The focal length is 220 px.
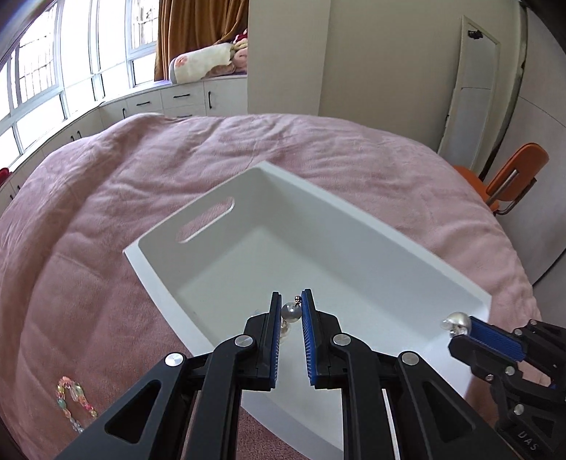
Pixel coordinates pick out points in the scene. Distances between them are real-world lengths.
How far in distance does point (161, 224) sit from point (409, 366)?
21.3 centimetres

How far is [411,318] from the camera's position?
203 millimetres

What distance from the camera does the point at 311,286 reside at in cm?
25.5

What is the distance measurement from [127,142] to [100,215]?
29.8 cm

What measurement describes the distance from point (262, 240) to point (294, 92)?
3.303 ft

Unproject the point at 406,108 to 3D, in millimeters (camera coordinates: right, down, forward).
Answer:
(715, -726, 1029)

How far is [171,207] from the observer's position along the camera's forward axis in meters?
0.331

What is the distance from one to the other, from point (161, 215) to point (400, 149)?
23.01 inches

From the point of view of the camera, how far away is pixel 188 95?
4.176 feet

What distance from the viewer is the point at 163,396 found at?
0.047 meters

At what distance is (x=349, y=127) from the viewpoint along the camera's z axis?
0.591 meters

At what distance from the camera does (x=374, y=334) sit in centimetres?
21.2

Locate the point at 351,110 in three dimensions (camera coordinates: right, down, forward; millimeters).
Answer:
(376, -673, 1078)

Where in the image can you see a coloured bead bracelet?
(74, 395)

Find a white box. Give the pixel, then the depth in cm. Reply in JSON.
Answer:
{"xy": [375, 246], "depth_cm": 19.3}

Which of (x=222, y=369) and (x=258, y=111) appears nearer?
(x=222, y=369)

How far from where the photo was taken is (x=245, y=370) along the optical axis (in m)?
0.067

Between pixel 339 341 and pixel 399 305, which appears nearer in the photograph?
pixel 339 341

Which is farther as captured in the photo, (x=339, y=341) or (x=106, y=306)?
(x=106, y=306)

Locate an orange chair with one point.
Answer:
(503,180)

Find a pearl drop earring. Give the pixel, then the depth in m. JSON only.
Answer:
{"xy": [289, 313], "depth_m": 0.109}
